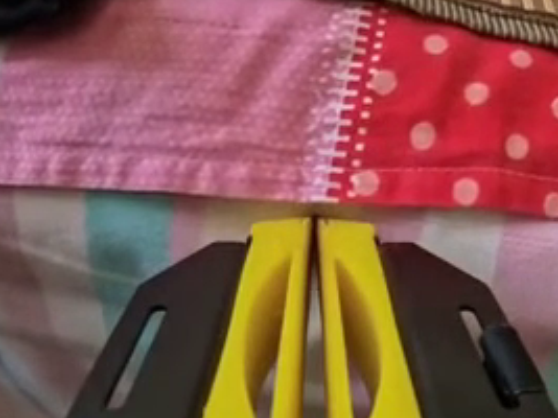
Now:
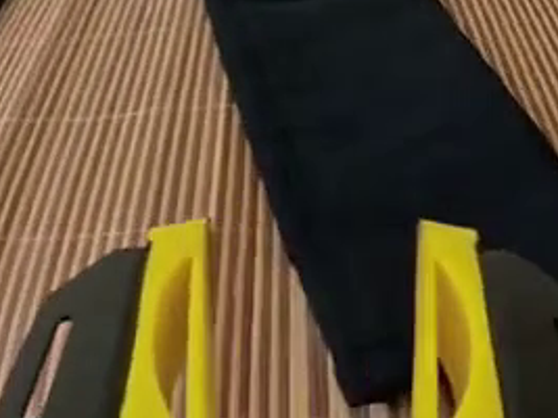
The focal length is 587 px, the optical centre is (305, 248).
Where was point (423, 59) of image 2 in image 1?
out of view
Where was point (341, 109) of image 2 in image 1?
out of view
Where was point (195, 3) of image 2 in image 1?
out of view
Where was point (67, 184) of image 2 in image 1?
out of view
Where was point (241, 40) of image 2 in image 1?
out of view
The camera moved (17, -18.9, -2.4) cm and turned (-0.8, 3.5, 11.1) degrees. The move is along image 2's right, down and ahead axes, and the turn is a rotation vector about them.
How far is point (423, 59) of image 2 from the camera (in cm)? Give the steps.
Same point in image 1: out of view, so can't triangulate
Depth by eye ~ 32.1 cm
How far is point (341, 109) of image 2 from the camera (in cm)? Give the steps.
Same point in image 1: out of view, so can't triangulate
Depth by eye ~ 30.6 cm
